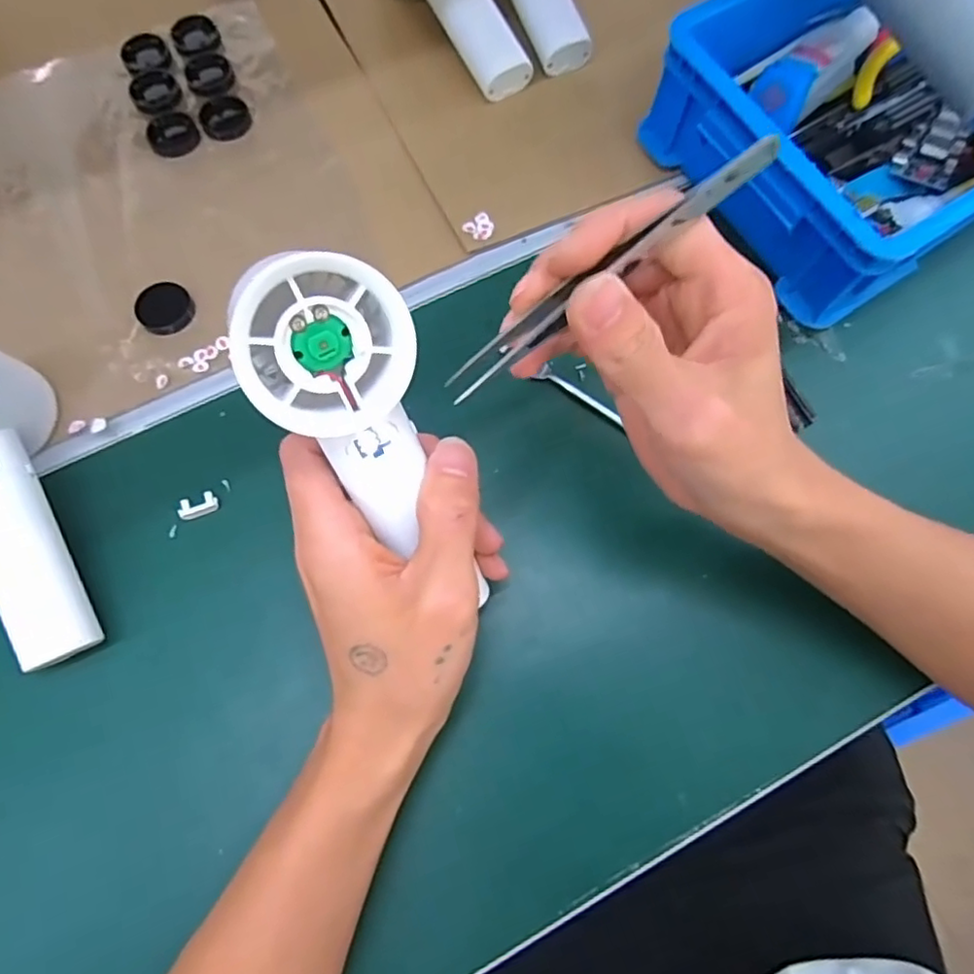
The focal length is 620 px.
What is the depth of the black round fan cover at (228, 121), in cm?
38.6
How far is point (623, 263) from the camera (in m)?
0.201
